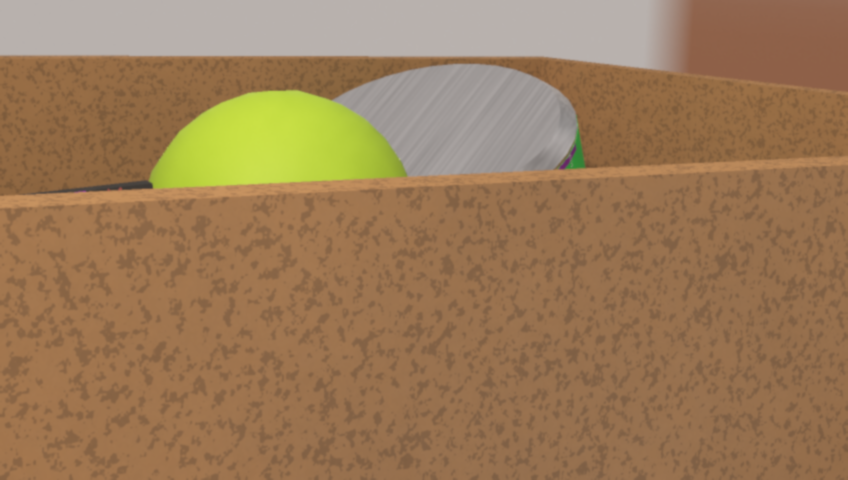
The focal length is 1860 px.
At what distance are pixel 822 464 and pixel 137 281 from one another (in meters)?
0.152

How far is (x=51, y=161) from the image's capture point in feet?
1.690

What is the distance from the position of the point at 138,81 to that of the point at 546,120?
0.118 m

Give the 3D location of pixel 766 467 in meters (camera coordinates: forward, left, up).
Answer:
(0.336, -0.062, -0.041)

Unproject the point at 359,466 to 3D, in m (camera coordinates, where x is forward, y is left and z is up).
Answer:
(0.279, 0.010, -0.034)

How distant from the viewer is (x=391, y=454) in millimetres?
282

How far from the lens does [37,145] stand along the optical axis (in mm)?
512

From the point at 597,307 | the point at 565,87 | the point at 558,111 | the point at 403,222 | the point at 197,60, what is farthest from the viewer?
the point at 565,87

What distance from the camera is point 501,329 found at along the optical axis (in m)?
0.292

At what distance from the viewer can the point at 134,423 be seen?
25.4 centimetres

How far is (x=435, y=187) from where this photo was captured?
0.279 m

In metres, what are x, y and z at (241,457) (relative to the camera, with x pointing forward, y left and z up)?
(0.265, 0.026, -0.031)

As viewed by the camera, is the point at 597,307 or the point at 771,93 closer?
the point at 597,307

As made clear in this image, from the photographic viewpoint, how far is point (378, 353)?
0.277 m

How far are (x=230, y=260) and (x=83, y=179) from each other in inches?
10.73

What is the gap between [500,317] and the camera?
0.291 meters

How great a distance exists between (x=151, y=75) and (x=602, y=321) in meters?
0.256

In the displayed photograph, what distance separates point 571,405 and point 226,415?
66 mm

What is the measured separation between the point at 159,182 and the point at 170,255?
14.1cm

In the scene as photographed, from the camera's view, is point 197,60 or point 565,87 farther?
point 565,87

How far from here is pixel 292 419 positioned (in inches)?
10.62

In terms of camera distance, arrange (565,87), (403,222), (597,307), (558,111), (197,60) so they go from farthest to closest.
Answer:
(565,87)
(197,60)
(558,111)
(597,307)
(403,222)

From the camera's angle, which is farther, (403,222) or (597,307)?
(597,307)
